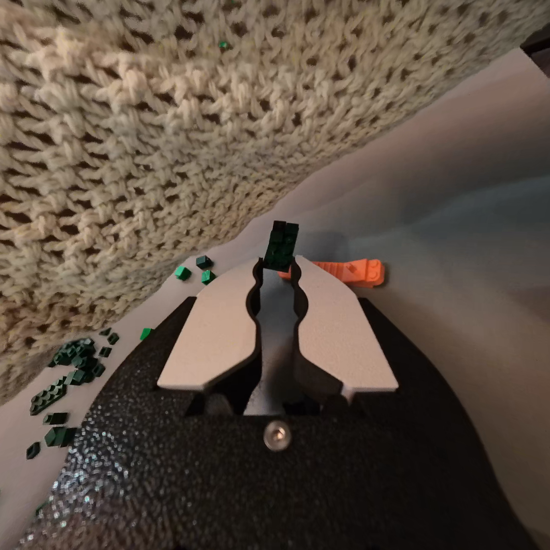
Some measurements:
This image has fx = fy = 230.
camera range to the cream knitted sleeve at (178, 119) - 67 millimeters
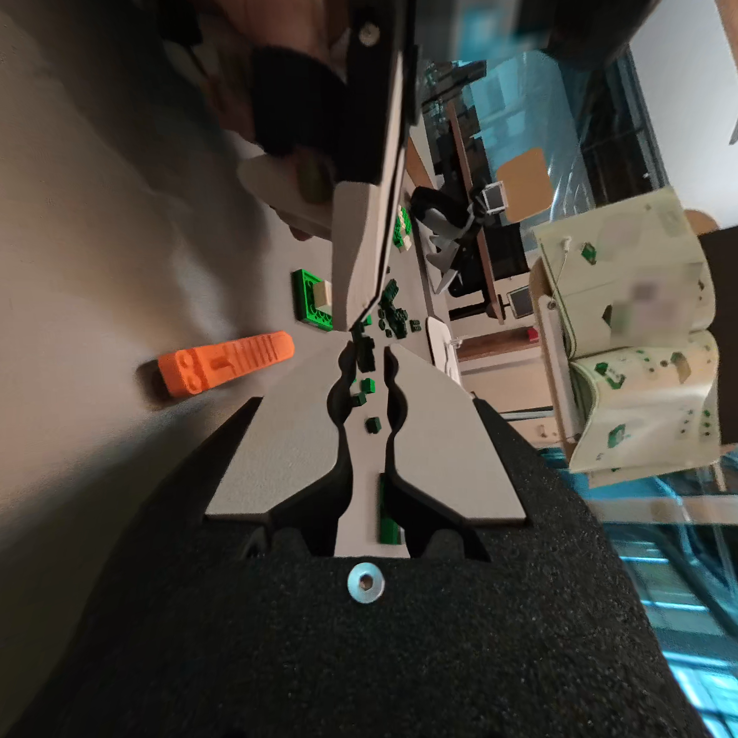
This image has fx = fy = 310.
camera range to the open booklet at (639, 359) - 392 millimeters
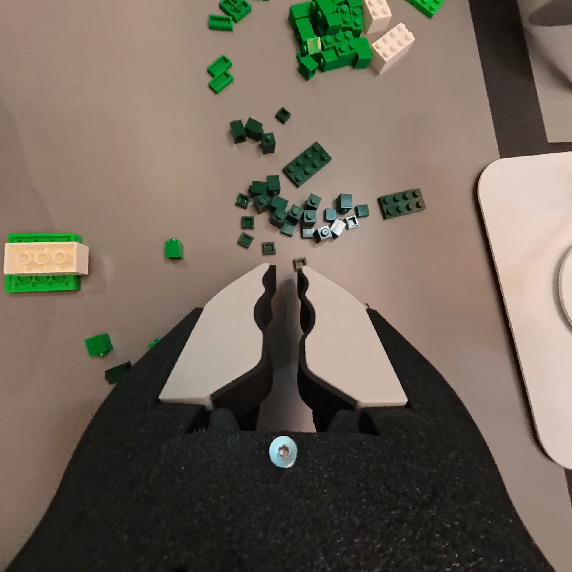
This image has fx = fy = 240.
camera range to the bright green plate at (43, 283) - 132 millimeters
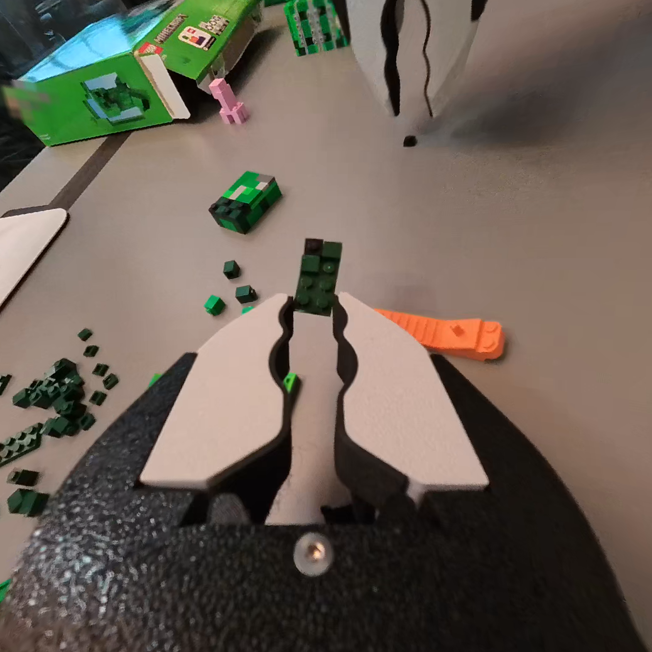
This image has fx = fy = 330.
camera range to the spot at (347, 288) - 202 millimeters
